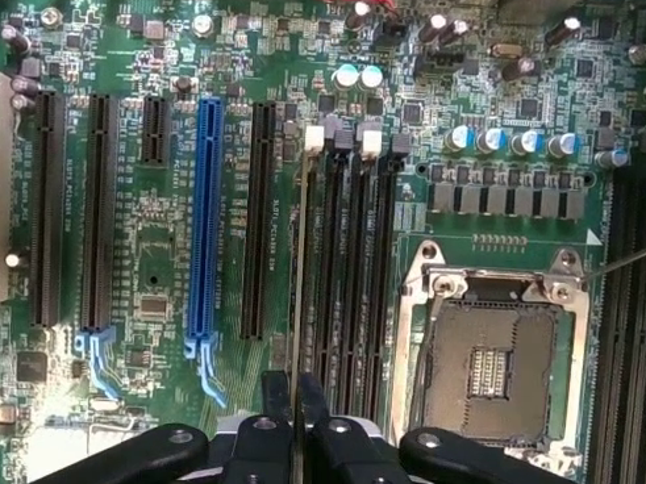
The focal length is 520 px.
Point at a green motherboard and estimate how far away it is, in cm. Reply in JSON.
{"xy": [497, 208], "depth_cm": 19.5}
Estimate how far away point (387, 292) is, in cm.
19.9
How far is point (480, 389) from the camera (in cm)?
20.5
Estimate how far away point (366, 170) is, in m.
0.20
